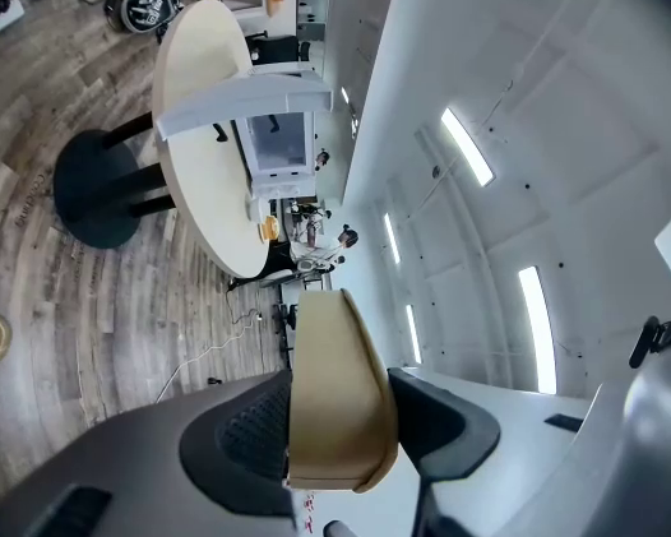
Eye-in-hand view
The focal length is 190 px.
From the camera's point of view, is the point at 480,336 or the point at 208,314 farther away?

The point at 480,336

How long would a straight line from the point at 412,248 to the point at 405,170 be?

Approximately 177 cm

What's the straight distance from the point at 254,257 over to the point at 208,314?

Approximately 114 cm

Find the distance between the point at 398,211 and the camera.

Approximately 446 cm

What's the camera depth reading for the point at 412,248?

Approximately 410 cm

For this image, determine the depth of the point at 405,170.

Approximately 393 cm

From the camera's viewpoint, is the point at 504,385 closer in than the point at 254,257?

No

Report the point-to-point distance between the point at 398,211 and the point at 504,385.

Approximately 407 cm

